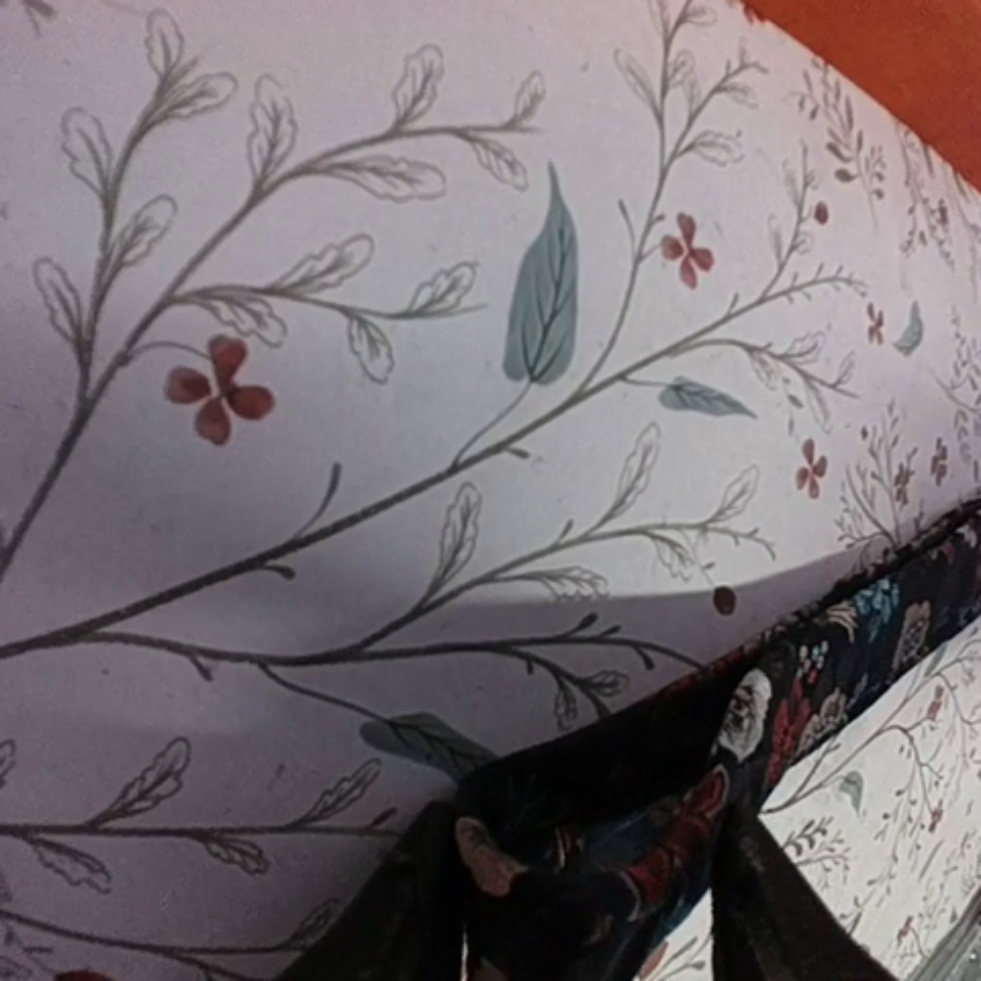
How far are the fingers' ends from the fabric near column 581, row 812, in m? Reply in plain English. Looks like 0.009 meters.
